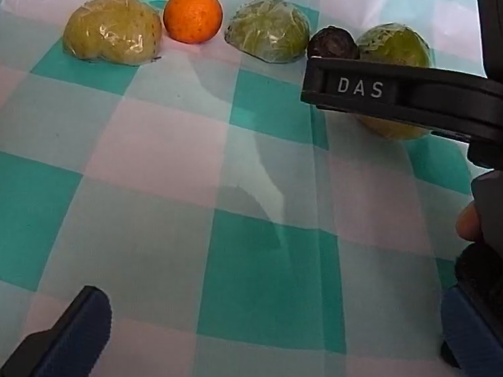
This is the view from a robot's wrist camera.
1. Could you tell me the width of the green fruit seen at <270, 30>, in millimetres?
53
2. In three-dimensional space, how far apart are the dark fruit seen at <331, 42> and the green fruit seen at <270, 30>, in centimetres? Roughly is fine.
5
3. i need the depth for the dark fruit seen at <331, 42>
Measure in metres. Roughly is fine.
0.27
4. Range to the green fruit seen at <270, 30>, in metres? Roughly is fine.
0.26
